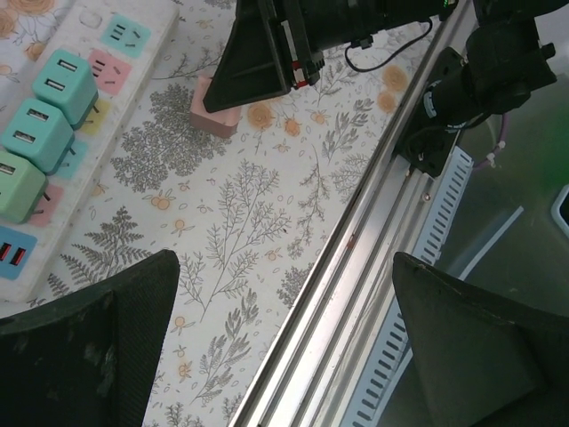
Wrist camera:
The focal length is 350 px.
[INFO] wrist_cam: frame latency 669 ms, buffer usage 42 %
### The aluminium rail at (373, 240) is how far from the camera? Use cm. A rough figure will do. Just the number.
40

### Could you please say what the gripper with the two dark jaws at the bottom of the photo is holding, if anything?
Nothing; its jaws are empty

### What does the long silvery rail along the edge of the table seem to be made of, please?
It seems to be made of metal, probably aluminium.

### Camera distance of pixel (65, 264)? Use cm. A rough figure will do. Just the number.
29

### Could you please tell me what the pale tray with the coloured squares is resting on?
The floral-patterned surface

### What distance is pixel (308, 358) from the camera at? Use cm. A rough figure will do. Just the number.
35

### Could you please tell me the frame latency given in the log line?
The frame latency is 669 ms.

